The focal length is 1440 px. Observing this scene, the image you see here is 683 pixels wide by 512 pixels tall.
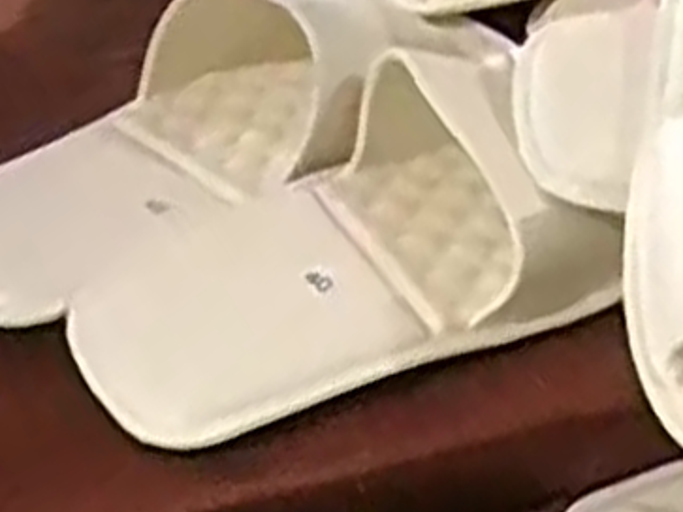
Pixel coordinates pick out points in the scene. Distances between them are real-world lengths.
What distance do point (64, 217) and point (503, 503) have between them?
18.8cm

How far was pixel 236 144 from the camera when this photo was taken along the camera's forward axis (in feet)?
1.85

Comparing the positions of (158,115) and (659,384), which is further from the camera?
(158,115)

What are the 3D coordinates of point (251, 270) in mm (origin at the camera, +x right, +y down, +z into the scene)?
(-31, 5, 500)

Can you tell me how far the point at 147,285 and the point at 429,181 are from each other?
4.67 inches

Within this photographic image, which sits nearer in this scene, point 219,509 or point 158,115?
point 219,509

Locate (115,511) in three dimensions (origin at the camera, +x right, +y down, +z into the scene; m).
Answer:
(-0.070, 0.079, 0.446)

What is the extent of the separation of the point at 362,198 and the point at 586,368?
0.10 m

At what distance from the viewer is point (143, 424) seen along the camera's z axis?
17.41 inches

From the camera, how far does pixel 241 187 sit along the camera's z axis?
546 mm

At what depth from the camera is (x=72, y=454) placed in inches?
17.85

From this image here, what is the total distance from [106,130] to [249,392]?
16.4 centimetres

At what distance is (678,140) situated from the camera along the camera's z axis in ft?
1.49

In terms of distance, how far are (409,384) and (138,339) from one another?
0.09 meters

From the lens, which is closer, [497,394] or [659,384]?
[659,384]

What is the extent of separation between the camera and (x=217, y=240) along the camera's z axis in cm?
51.5

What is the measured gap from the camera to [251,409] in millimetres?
461

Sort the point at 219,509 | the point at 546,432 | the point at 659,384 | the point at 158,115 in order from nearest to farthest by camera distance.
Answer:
the point at 659,384 < the point at 219,509 < the point at 546,432 < the point at 158,115

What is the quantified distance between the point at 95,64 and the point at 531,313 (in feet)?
0.94

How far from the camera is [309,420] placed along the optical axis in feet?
1.54

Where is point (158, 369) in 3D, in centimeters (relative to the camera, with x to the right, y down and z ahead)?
(-5.8, 3.6, 46.1)

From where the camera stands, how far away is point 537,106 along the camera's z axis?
492mm

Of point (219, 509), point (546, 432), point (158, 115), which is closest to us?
point (219, 509)
